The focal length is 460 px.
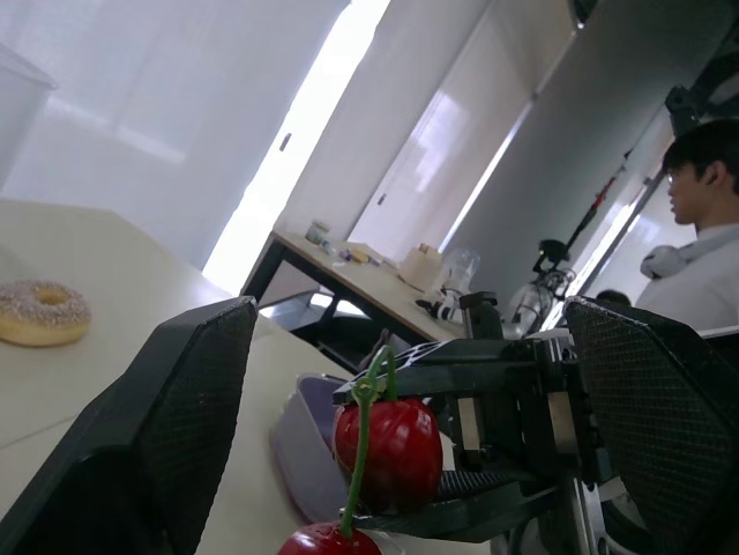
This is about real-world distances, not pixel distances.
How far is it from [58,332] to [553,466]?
0.43 m

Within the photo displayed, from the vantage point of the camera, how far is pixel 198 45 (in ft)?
3.18

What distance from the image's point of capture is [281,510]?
0.38 m

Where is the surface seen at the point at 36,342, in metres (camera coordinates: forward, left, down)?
(0.394, 0.293, 0.057)

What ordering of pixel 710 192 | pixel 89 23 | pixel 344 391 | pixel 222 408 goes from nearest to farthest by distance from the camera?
pixel 222 408 → pixel 344 391 → pixel 89 23 → pixel 710 192

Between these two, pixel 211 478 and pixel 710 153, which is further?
pixel 710 153

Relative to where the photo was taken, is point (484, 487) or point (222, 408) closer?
point (222, 408)

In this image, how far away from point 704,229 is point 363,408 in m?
1.16

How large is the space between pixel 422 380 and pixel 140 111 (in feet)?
3.35

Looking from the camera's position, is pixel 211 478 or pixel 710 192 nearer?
pixel 211 478

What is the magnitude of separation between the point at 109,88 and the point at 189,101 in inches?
8.53

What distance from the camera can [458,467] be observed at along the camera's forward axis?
0.469ft

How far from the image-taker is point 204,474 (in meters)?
0.07

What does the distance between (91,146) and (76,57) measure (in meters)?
0.17

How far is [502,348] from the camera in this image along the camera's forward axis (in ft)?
0.45

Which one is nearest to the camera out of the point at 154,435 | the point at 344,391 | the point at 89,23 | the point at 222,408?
the point at 154,435

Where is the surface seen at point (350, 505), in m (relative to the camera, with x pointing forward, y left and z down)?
(0.094, 0.004, 0.048)

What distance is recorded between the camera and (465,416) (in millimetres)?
148

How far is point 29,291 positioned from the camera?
407 millimetres

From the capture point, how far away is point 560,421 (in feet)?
0.43

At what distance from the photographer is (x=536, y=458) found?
0.14 m

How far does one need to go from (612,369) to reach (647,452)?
15 millimetres

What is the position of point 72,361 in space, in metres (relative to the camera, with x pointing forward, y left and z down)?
(0.411, 0.273, 0.076)
